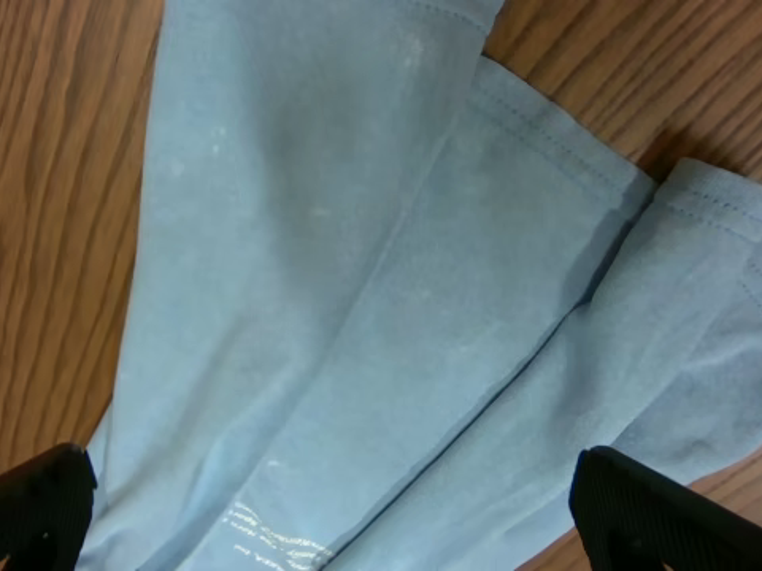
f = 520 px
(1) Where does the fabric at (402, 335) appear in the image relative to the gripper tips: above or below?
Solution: above
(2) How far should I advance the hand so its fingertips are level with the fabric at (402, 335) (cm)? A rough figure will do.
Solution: 11
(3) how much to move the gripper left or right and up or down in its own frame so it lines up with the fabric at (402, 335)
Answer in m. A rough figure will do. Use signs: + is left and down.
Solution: [-0.03, 0.04]
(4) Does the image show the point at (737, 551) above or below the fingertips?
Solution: below
